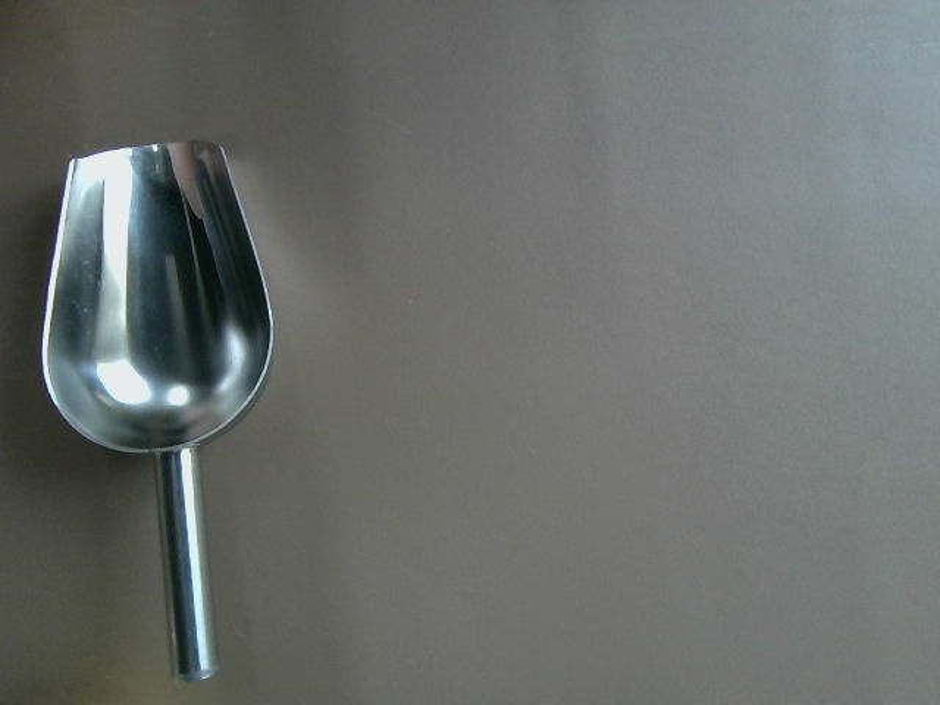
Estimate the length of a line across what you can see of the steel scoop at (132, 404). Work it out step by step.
Physical size ≈ 7.9 cm
Edge pixels: (50, 396), (240, 415)
Size in the image = √((240 - 50)² + (415 - 396)²) = 191 px
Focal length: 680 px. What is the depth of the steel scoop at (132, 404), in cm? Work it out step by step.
Distance = focal length × physical size / size in the image = 680 × 7.9 / 191 = 28.1 cm
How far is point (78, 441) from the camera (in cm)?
32.7
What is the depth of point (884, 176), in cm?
34.9
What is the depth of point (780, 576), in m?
0.349
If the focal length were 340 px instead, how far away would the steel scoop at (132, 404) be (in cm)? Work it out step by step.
Distance = focal length × physical size / size in the image = 340 × 7.9 / 191 = 14.1 cm
